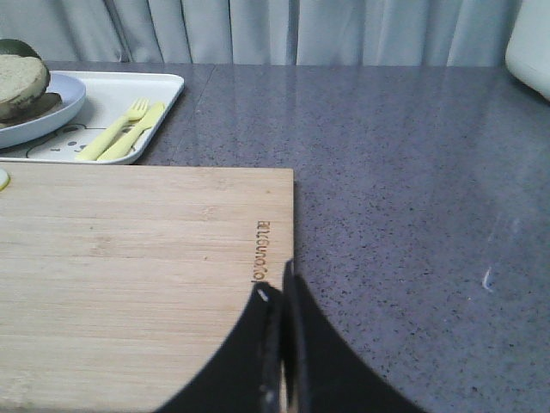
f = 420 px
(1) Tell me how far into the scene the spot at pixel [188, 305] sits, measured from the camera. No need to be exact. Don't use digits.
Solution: Two hundred seventy-two millimetres
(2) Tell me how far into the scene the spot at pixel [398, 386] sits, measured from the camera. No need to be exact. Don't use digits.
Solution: Two hundred forty-five millimetres
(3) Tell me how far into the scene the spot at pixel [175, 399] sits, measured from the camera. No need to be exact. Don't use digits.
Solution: Sixty-six millimetres
